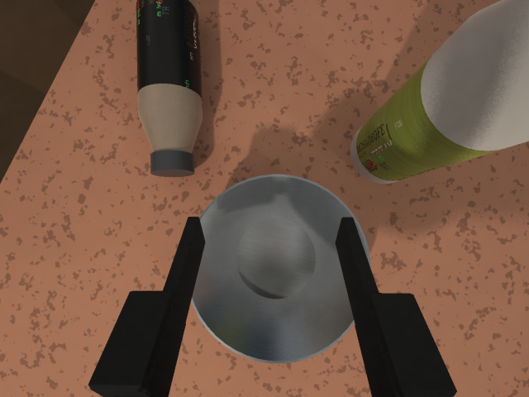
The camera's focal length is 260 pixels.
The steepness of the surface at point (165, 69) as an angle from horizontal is 13 degrees.
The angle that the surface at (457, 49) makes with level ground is 68 degrees.
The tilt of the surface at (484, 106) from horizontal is 68 degrees.
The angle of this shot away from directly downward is 5 degrees.
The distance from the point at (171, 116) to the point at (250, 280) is 13.1 centimeters.
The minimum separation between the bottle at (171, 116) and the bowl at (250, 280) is 3.0 centimeters.
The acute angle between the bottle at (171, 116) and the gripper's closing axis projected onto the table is 86 degrees.
